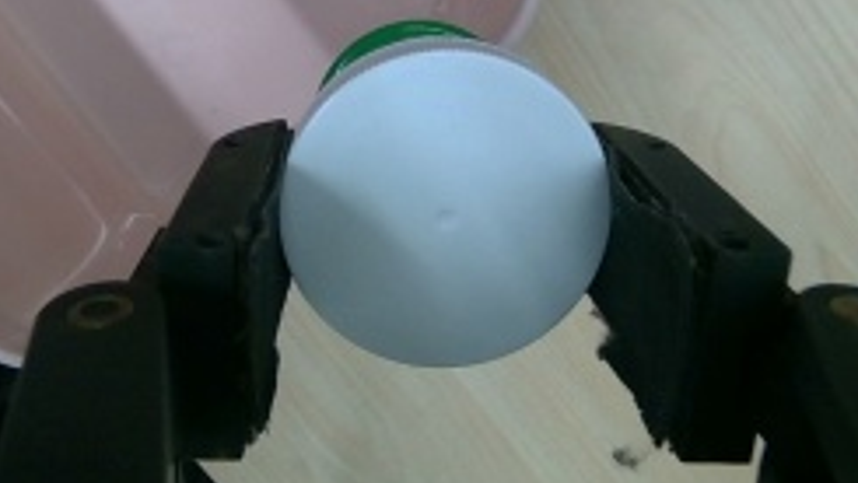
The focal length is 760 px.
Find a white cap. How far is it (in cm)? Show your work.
Location: (446, 176)
Opposite edges: (444, 40), (444, 365)
Apparent size = 365 - 40 = 325 px
Actual size ≈ 4.0 cm
Depth = focal length * actual size / apparent size = 760 * 4.0 / 325 = 9.4 cm
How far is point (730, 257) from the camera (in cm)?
6.9
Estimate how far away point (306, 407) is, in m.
0.308
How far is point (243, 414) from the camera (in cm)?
7.6
